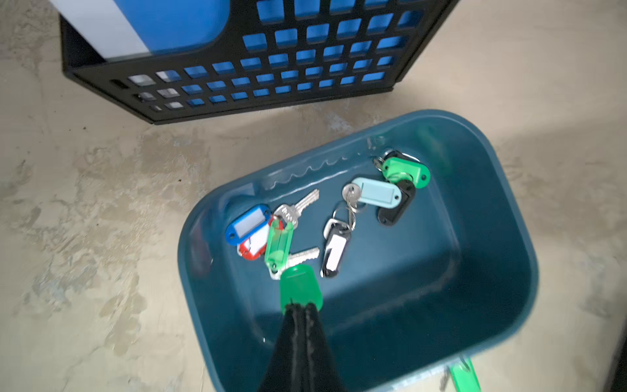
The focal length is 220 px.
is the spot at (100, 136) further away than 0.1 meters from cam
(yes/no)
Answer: yes
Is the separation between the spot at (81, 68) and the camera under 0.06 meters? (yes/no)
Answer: no
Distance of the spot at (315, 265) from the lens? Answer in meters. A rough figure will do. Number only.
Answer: 0.21
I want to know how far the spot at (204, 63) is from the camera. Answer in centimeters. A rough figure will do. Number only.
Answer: 15
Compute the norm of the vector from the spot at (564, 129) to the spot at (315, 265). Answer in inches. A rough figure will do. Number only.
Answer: 11
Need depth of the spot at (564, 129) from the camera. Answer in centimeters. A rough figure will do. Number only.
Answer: 22
